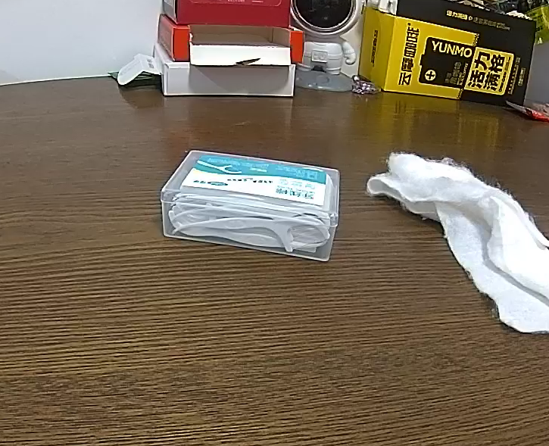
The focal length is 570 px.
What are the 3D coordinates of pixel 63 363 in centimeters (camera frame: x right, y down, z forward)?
(-7.3, 4.8, 17.9)

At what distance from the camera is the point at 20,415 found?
0.508 ft

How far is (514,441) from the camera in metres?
0.17

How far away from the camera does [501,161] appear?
43.5cm

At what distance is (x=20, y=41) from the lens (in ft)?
1.72

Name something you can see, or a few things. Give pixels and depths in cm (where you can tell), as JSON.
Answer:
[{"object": "clear plastic container", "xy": [250, 204]}, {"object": "crumpled white cloth", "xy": [485, 235], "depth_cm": 28.1}, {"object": "yellow-black box", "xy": [447, 53], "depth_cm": 57.4}]

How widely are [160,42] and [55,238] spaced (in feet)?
1.08

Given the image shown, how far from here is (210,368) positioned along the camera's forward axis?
187mm

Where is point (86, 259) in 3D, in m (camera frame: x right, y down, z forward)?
(-0.083, 0.015, 0.239)

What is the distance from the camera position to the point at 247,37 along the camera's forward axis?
48.9 centimetres

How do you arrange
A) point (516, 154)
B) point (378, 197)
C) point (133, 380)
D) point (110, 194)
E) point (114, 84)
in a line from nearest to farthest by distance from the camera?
point (133, 380), point (110, 194), point (378, 197), point (516, 154), point (114, 84)

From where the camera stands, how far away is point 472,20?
55.7 centimetres

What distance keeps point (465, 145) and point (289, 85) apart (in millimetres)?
164

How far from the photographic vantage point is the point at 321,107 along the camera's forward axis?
49.8 centimetres

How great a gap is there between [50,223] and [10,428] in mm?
137

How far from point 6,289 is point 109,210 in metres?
0.08

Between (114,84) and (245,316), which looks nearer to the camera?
(245,316)

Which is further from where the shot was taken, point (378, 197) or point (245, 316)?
point (378, 197)
